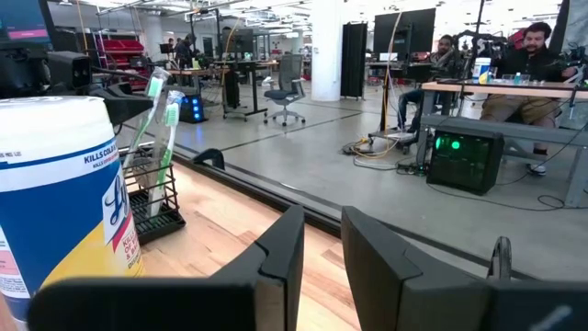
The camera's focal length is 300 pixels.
**Question:** A hand reaching in from which edge of the photo is less likely to knock the toothbrush at (172,109), left or right?
a: right
b: left
**Answer:** a: right

**Question:** If the rack at (156,225) were knocked straight sideways toward the farther of the photo's left and right edges, which edge would it head for, left or right?
a: left
b: right
**Answer:** b: right

